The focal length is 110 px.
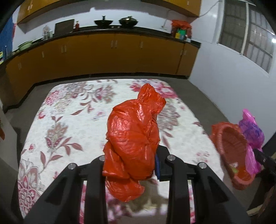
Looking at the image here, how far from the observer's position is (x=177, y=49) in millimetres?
1486

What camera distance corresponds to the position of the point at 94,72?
4.825ft

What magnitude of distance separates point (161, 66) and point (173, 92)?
4.780 feet

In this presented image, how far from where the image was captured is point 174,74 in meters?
1.85

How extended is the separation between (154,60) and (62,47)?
1469 millimetres

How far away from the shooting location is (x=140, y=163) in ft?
0.23

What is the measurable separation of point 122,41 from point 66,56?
0.86 m

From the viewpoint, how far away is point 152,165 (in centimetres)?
7.3

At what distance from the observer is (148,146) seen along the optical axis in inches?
3.04

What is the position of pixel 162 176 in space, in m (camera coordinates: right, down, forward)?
(0.018, 0.045, 0.062)

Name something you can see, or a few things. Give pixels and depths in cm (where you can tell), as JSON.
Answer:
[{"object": "crumpled orange plastic bag", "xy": [132, 136], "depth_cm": 7.5}, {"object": "floral-covered table", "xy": [68, 120], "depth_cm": 25.3}, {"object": "basket", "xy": [229, 138]}, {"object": "window", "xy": [249, 34]}, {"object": "pink bag", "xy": [251, 131]}]

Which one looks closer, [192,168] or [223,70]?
[192,168]

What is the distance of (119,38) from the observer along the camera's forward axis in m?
1.22

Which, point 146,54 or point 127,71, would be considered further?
point 127,71

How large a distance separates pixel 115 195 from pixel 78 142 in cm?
18.6

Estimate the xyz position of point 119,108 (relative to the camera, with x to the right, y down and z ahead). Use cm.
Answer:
(-1.5, -0.3, 8.9)

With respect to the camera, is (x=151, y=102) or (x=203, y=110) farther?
(x=203, y=110)

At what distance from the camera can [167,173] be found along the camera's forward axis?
0.207 feet
